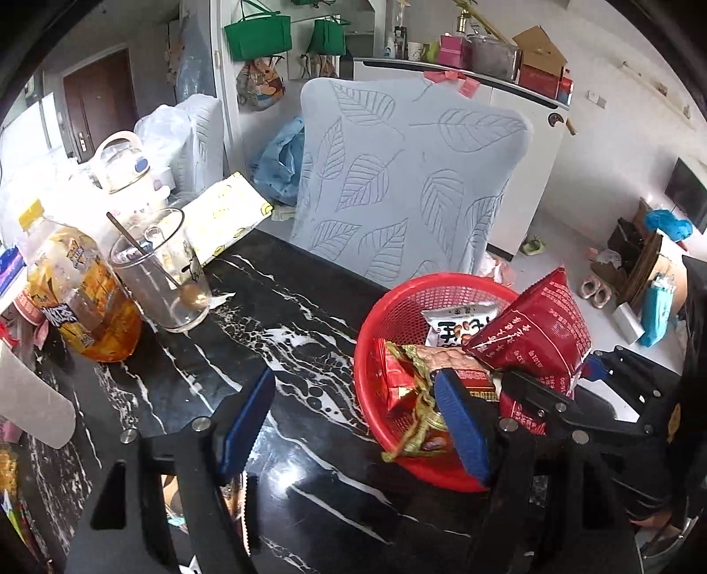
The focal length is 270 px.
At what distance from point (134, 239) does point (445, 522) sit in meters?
0.368

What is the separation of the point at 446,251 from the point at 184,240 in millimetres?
407

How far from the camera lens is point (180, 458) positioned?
0.183 ft

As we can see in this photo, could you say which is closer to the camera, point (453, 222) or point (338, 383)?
point (338, 383)

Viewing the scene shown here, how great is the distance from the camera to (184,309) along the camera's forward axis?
0.233 m

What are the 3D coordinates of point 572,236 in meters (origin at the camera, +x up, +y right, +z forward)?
(0.538, 1.914, 1.734)

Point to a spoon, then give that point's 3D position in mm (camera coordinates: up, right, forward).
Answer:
(164, 273), at (22, -162, 192)

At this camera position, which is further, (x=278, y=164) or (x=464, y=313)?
(x=278, y=164)

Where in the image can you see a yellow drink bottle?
(83, 292)

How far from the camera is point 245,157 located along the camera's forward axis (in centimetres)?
166.1

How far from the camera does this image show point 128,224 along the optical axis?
27.2 cm

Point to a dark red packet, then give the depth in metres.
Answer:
(537, 336), 0.128 metres

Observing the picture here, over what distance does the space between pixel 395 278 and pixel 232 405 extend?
17.79 inches

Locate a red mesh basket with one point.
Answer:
(397, 309)

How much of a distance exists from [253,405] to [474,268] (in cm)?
46.3

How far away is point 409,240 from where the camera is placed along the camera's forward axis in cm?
47.8

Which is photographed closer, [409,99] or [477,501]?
[477,501]

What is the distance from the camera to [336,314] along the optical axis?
0.270 metres

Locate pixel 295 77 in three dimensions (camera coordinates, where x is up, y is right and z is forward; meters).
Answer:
(1.745, -0.449, 1.576)

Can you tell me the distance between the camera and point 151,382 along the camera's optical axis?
207mm

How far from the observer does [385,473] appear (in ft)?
0.563

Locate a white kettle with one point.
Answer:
[128,168]

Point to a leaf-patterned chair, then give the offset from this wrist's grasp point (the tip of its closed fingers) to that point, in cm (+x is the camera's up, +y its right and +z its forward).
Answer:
[411,176], offset (25.0, 10.5, 30.6)
